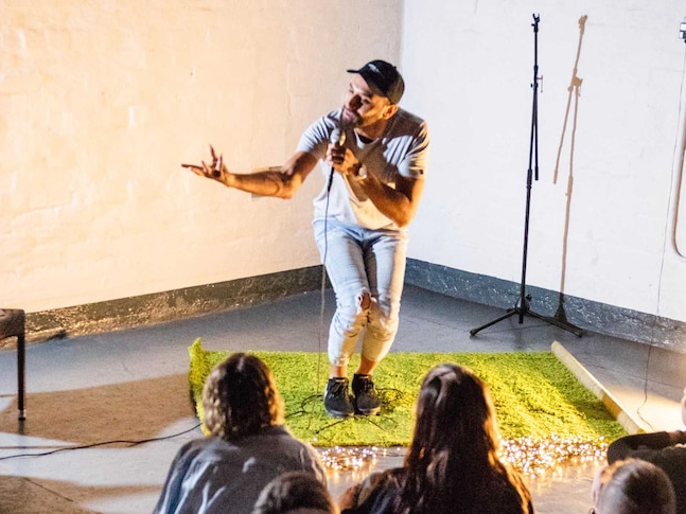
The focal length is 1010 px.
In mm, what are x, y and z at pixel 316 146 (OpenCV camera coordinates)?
(-114, -475, 4371)

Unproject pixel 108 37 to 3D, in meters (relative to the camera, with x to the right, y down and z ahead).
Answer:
(-1.27, -1.19, 5.51)

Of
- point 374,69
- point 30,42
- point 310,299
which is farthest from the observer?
point 310,299

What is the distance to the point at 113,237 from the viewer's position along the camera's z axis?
228 inches

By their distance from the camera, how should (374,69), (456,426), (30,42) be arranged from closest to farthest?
(456,426)
(374,69)
(30,42)

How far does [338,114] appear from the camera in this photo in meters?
4.43

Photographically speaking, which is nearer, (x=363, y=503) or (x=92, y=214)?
(x=363, y=503)

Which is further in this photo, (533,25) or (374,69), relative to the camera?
(533,25)

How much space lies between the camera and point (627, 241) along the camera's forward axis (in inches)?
239

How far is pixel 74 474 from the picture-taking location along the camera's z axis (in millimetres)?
3979

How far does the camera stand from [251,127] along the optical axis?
20.6 feet

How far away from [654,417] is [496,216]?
81.8 inches

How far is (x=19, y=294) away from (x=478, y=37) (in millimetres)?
3256

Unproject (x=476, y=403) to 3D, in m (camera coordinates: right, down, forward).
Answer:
(0.33, 0.37, 2.53)

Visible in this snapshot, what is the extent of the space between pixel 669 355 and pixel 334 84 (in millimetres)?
2707

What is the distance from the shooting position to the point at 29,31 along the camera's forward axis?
520cm

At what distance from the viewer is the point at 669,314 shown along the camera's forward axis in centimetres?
594

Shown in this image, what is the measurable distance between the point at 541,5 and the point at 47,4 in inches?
115

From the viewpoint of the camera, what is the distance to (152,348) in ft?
18.3

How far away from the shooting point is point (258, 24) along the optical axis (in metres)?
6.17

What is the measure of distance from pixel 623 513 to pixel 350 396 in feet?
8.15

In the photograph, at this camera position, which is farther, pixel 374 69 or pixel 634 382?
pixel 634 382

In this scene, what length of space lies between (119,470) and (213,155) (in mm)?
1338
